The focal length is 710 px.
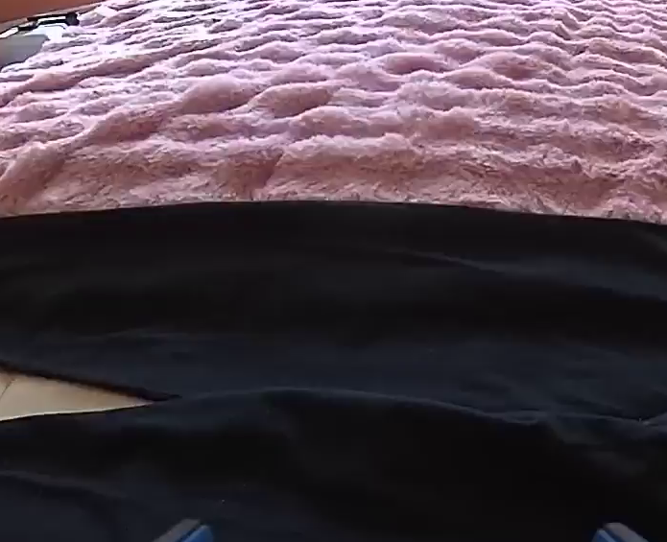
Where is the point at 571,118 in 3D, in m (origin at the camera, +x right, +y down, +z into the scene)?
(0.239, -0.161, 0.698)

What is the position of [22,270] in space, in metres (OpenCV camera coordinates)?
(-0.279, -0.007, 0.604)

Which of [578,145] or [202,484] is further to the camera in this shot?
[578,145]

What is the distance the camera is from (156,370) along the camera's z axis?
510 mm

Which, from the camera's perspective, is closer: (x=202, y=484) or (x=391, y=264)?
(x=202, y=484)

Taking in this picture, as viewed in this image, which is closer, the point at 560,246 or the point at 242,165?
the point at 560,246

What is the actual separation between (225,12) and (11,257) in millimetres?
718

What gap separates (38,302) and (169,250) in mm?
123

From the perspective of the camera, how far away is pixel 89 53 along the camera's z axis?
1091mm

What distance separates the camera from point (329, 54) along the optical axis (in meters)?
0.862

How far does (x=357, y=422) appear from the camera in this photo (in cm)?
42.0

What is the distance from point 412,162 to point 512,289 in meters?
0.164

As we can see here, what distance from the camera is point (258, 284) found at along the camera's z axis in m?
0.554

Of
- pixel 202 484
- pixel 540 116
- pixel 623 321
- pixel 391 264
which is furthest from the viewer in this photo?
pixel 540 116

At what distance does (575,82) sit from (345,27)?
13.95 inches

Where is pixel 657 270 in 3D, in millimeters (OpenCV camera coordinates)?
(250, -5, 519)

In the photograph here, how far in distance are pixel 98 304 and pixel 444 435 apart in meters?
0.316

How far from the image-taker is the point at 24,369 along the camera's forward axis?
1.744 ft

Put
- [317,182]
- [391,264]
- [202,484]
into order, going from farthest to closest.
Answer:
[317,182], [391,264], [202,484]

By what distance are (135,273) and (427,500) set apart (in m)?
0.318

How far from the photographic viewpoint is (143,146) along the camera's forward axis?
0.682 meters

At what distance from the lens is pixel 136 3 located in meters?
1.362

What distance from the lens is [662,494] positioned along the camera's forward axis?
13.87 inches
